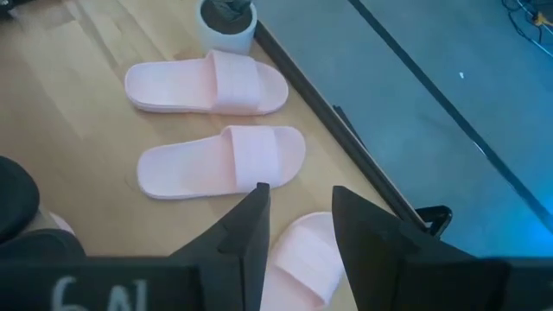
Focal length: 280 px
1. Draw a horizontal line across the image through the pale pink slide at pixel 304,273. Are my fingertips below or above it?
above
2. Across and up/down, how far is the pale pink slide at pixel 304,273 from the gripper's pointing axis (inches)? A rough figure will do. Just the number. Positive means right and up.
1, -9
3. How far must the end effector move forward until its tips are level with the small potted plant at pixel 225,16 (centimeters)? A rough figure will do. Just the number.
37
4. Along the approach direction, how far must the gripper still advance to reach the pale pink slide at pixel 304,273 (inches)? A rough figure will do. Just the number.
8
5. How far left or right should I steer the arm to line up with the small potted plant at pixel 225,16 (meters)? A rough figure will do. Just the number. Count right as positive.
-0.09
